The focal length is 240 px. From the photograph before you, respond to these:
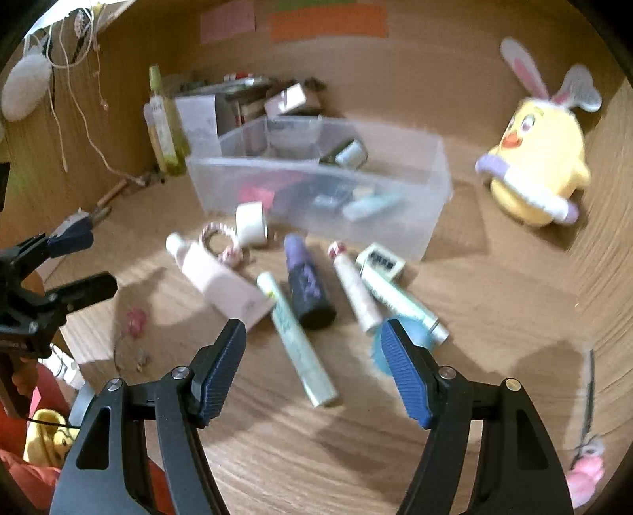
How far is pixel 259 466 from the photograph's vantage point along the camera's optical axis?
0.339ft

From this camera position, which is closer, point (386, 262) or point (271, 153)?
point (386, 262)

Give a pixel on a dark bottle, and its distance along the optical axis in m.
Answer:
[348,153], 0.269 m

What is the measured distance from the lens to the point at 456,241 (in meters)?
0.22

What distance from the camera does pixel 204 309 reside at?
18.4 cm

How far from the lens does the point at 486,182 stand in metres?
0.31

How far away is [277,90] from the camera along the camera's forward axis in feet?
1.02

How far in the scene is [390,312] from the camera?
0.17 m

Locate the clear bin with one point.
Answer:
(431,166)

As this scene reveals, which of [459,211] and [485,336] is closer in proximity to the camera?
[485,336]

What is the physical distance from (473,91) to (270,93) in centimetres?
32.2

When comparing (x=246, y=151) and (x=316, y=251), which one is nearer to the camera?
(x=316, y=251)

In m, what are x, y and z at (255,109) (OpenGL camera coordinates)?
(-0.092, 0.251, -0.336)

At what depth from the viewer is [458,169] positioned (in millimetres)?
345

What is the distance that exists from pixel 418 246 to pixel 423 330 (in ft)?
0.27

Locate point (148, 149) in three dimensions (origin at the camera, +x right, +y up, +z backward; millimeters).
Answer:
(-364, 252, -410)

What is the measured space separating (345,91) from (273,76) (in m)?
0.14

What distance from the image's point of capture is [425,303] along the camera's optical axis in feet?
0.58

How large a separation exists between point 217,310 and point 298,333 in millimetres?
74

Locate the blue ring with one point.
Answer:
[376,349]
